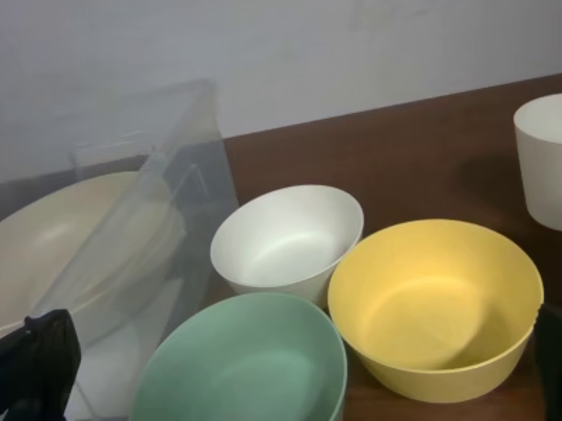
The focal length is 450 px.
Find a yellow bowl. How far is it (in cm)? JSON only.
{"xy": [435, 286], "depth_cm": 31.7}
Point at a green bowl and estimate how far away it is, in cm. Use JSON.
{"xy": [247, 365], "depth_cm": 29.6}
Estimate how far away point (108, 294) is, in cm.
25.4
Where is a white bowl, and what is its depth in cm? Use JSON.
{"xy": [281, 244], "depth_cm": 40.0}
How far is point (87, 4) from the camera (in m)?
0.579
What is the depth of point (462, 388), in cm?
22.5
